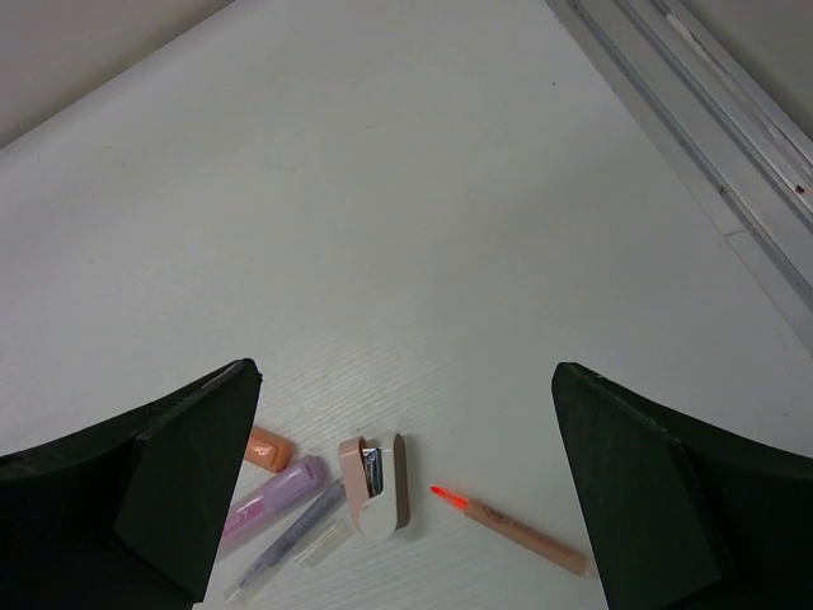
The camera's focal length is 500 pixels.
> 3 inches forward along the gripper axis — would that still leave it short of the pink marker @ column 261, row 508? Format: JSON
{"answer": false}
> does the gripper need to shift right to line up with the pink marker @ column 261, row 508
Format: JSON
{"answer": false}
